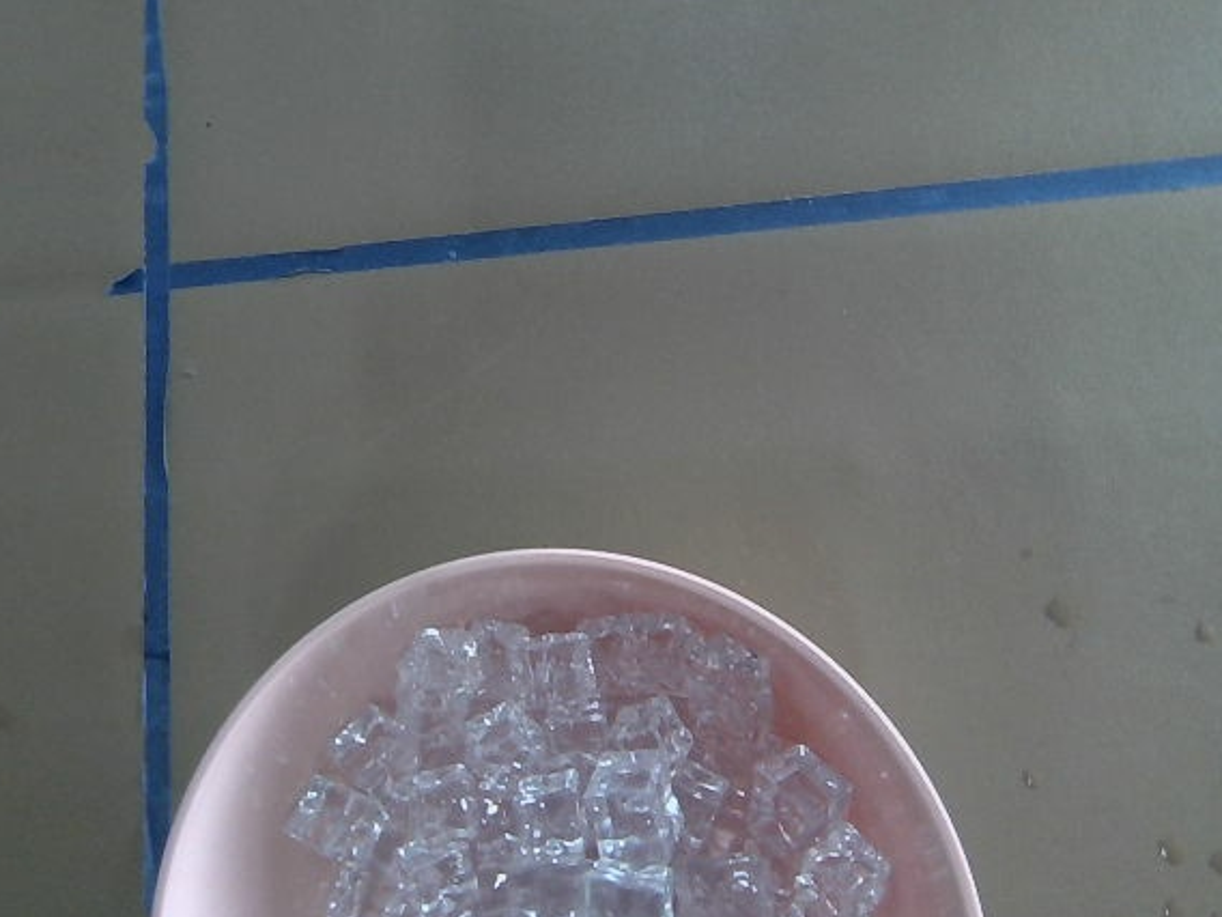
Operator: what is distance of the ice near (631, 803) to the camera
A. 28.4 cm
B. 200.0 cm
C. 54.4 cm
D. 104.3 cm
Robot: A.
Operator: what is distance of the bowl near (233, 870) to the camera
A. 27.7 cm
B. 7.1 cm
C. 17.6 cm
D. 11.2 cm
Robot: A.
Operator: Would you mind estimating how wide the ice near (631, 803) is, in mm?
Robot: 26 mm.
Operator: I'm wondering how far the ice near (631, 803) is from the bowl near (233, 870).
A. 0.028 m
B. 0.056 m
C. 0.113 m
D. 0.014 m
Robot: C.
